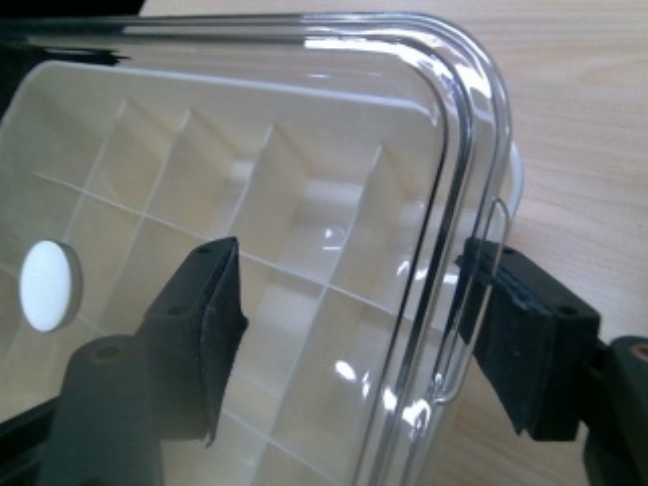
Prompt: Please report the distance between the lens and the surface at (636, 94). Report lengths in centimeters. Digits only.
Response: 18.9

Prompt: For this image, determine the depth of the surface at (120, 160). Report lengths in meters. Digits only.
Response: 0.264

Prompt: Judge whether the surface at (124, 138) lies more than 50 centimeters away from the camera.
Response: no

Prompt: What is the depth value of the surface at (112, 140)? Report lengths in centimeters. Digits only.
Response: 26.1

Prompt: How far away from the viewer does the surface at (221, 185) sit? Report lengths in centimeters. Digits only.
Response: 26.7

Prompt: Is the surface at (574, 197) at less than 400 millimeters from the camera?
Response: yes

